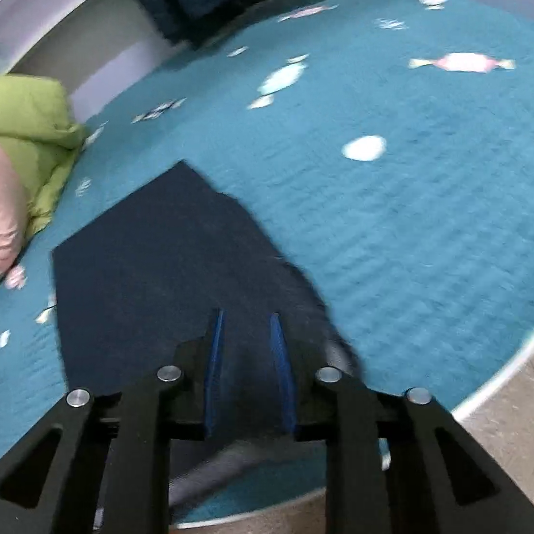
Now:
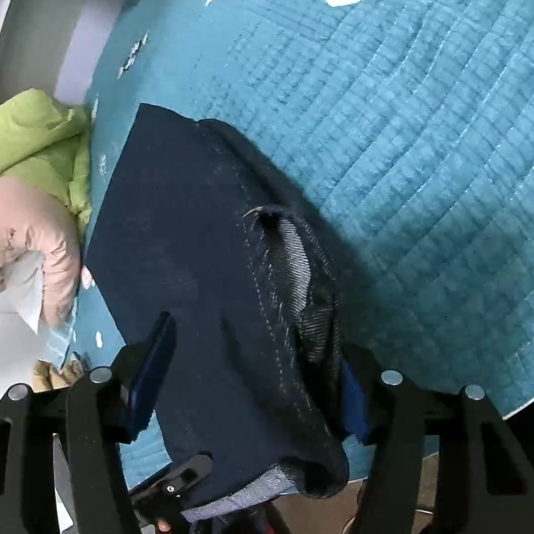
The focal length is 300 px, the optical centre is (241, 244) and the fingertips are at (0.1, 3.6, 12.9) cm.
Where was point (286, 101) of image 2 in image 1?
[291, 206]
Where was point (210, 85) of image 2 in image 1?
[231, 171]
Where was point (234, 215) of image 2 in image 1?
[255, 262]
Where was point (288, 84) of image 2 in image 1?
[297, 196]
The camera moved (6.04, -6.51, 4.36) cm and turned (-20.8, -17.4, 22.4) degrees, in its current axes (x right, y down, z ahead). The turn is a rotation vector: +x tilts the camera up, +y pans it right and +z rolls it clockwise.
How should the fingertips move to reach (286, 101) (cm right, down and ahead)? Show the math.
In image 1: (291, 206)
Lens distortion: significant, but it mostly cancels in the depth
Corrected for the turn = (291, 206) rotated by (20.8, 17.4, -22.4) degrees = (358, 33)
Disparity in x = 358 - 286 = 72 px
Pixels from centre = 358 - 241 = 117 px
Depth = (focal length * move right - pixels from centre * move ahead) / disparity = (300 * 6.04 - 117 * 4.36) / 72 = (1812 - 510.12) / 72 = 1301.88 / 72 = 18.1 cm
Right of the camera ~ 2.9 cm
Down from the camera ~ -9.5 cm
Offset = (right, down, depth) - fingertips = (2.9, -9.5, 18.1) - (0.1, 3.6, 12.9) = (2.8, -13.1, 5.2) cm
Between the fingers? no
